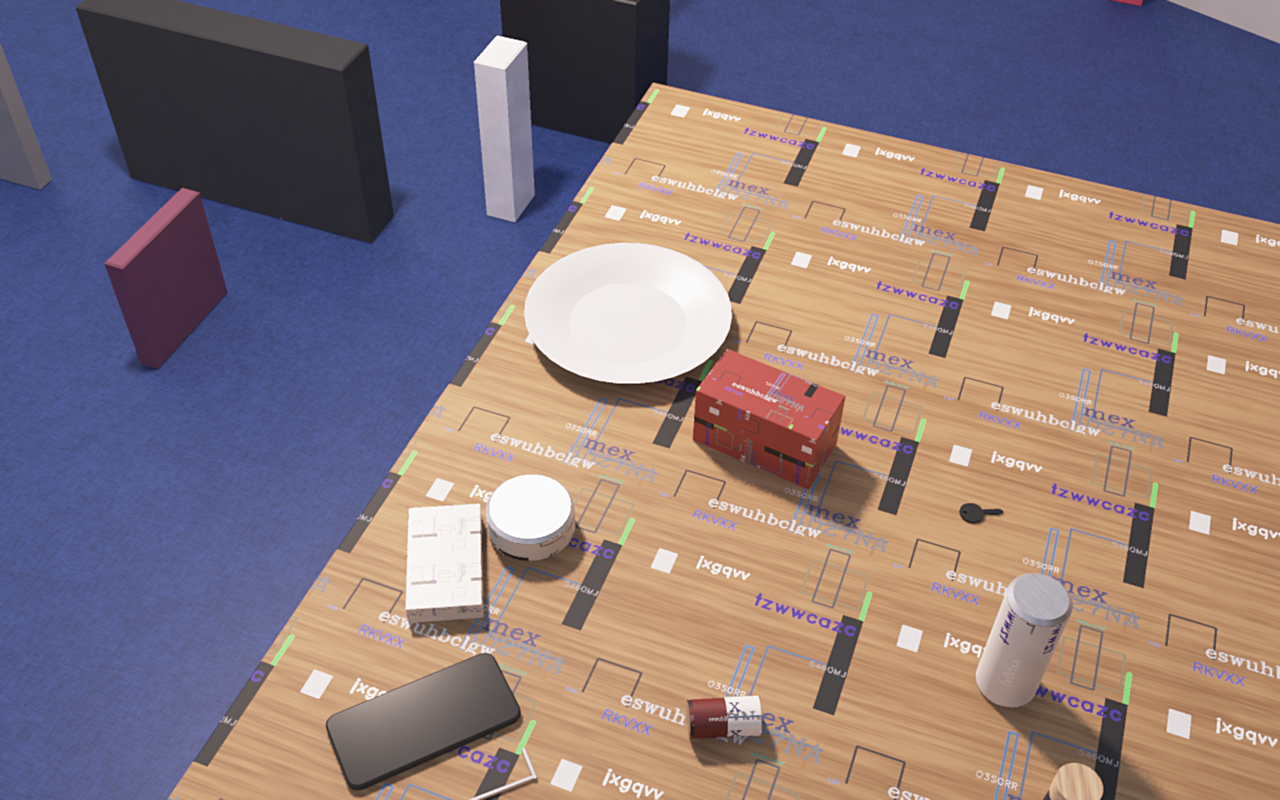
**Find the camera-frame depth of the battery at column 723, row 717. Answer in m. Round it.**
1.1 m

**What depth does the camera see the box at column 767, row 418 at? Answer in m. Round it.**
1.3 m

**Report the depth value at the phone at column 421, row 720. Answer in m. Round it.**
1.1 m

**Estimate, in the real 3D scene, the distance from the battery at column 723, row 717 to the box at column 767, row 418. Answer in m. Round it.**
0.3 m

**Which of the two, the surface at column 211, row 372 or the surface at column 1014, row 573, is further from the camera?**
The surface at column 211, row 372

